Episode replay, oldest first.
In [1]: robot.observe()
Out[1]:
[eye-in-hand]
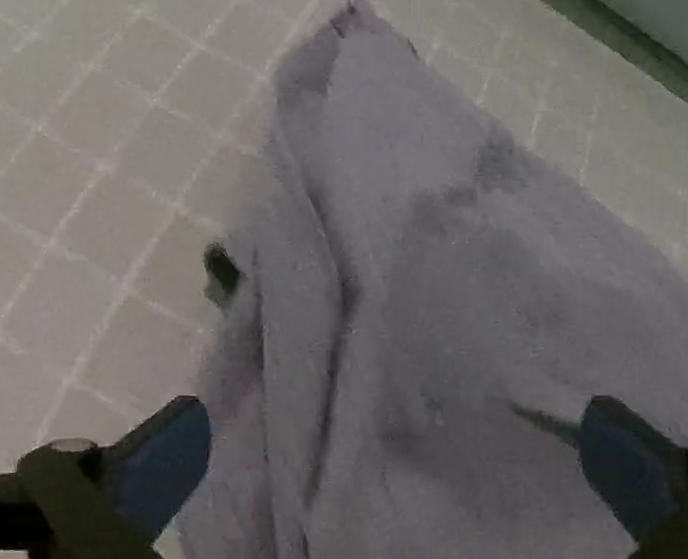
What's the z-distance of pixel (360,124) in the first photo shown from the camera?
The camera is 37.8 centimeters from pixel (360,124) in the first photo shown.
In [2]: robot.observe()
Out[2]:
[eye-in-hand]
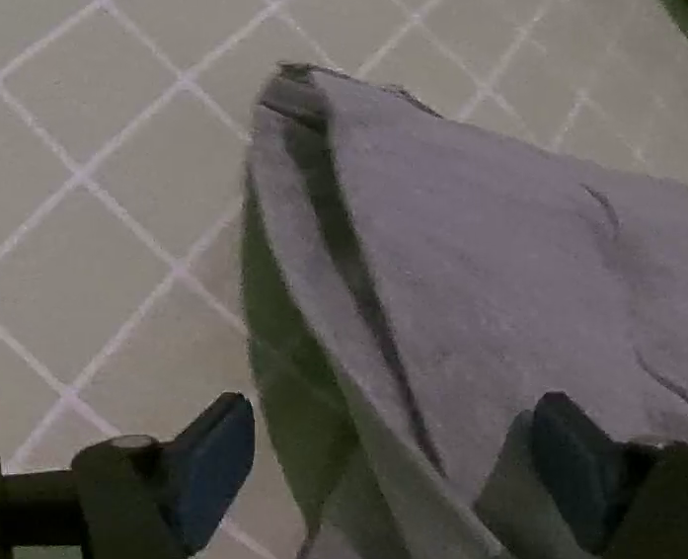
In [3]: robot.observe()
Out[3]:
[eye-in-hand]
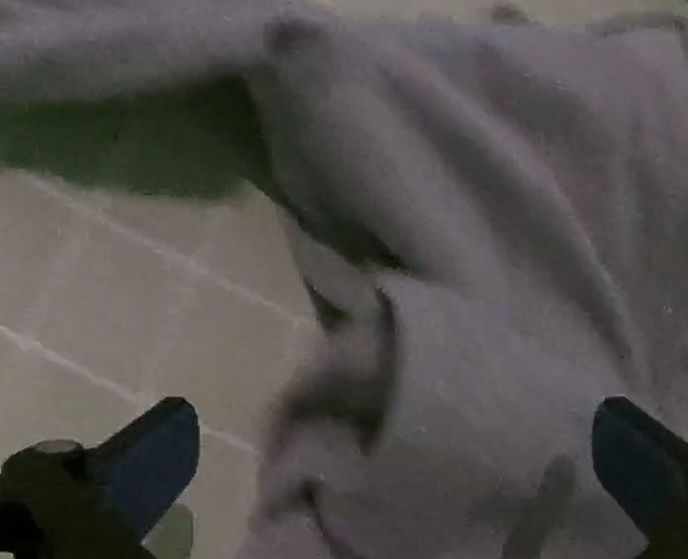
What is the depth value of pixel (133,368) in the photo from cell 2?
Somewhere near 19.1 centimeters.
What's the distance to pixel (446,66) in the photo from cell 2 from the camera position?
About 27.6 centimeters.
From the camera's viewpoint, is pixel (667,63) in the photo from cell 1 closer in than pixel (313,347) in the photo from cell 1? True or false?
false
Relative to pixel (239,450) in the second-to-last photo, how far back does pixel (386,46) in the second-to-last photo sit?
Close to 13.2 centimeters.
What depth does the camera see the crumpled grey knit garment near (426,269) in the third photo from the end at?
Its depth is about 35.2 centimeters.
